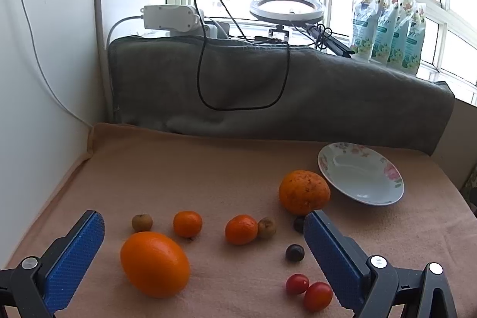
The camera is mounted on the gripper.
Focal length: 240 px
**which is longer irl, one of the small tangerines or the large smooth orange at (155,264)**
The large smooth orange.

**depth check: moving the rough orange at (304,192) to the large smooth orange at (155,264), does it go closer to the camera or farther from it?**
Closer.

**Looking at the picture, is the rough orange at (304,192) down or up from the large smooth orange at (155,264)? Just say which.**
Up.

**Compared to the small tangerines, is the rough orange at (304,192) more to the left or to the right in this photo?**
Right.

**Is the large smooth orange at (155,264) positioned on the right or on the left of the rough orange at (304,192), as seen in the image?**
Left.

